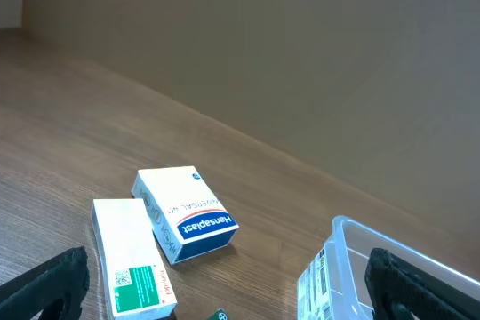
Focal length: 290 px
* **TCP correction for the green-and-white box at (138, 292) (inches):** 3 left, then 5 down
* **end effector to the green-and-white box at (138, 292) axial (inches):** 3
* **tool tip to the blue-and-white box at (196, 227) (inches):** 8
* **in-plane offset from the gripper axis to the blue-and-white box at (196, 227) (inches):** 1 left, then 5 down
